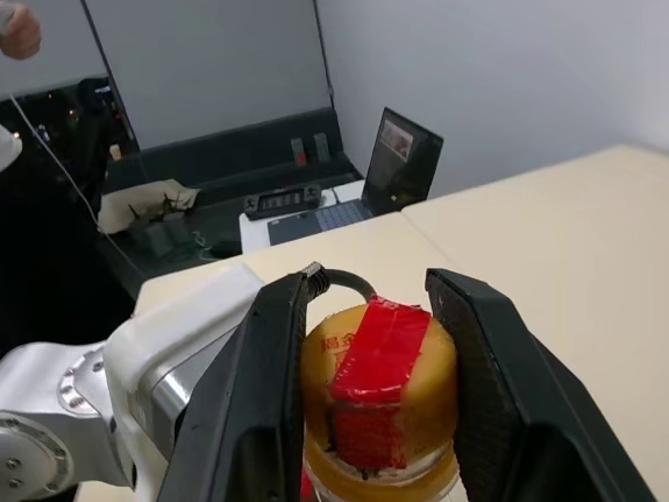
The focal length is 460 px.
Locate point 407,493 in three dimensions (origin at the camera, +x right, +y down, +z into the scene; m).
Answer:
(0.013, 0.042, 0.080)

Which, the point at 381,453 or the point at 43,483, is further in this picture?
the point at 43,483

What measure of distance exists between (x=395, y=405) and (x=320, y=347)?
1.7 centimetres

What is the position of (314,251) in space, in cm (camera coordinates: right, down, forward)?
(-2.8, 0.0, 63.9)

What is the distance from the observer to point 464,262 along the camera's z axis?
543 millimetres

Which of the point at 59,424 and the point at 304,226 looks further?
the point at 304,226

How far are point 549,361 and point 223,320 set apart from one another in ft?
0.320

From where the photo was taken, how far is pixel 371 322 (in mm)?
84

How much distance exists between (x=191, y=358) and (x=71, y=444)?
12.0cm

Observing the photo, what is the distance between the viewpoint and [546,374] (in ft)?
0.214

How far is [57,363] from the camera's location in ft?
0.732

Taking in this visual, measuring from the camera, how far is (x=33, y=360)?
0.225 metres

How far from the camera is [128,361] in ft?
0.421

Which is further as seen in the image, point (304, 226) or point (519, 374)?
point (304, 226)

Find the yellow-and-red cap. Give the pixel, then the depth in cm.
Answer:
(378, 403), 7.0 cm

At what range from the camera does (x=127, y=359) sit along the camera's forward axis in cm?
12.9

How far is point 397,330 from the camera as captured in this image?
0.269 feet

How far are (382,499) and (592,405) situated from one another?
3.9 cm
